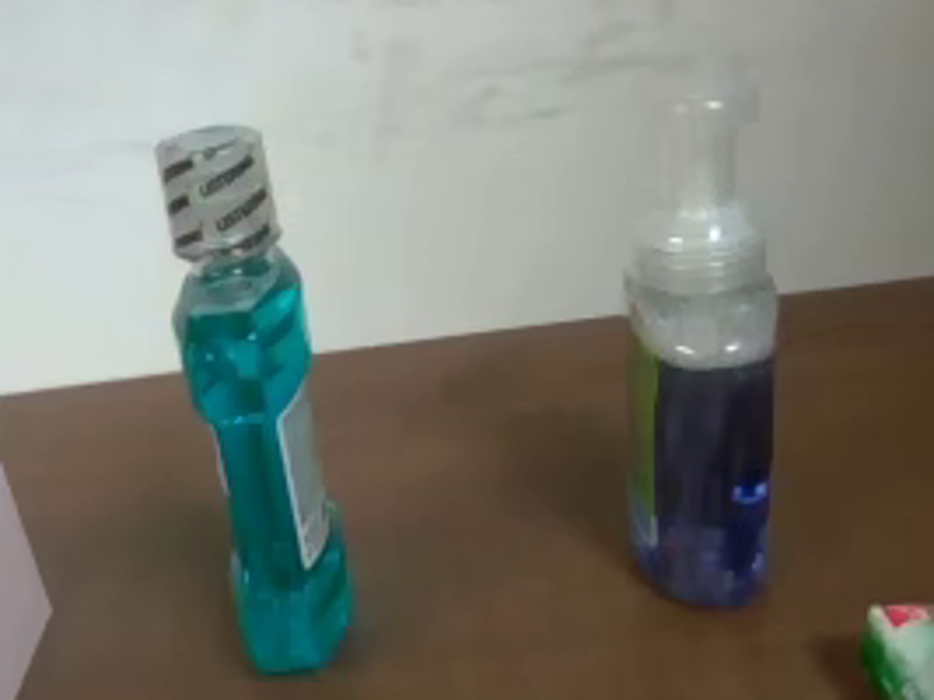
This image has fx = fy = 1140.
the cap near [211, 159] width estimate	3.0 cm.
